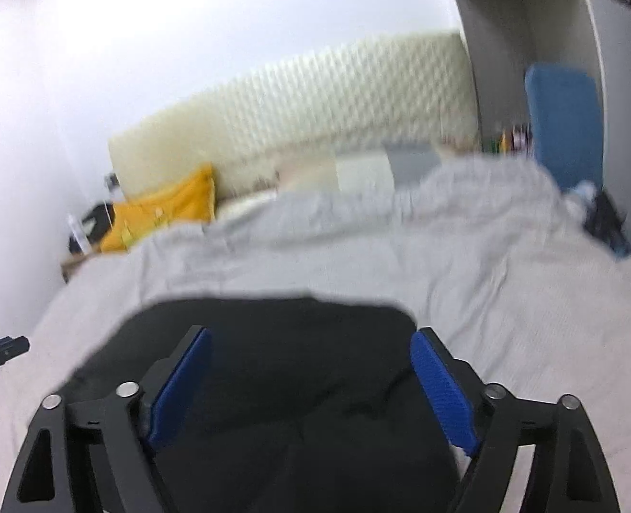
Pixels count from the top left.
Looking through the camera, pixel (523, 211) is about 21.8in away.
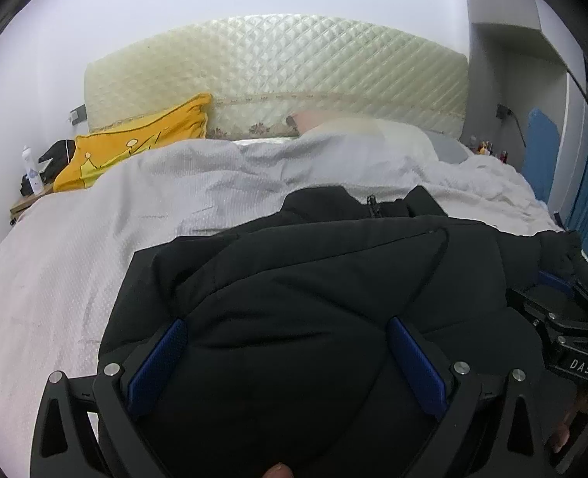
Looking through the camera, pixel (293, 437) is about 3.2in away.
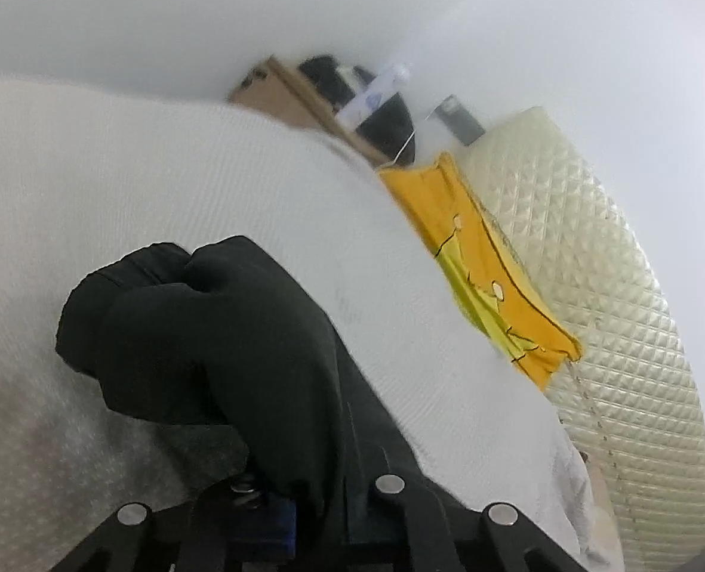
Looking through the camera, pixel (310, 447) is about 3.1in away.
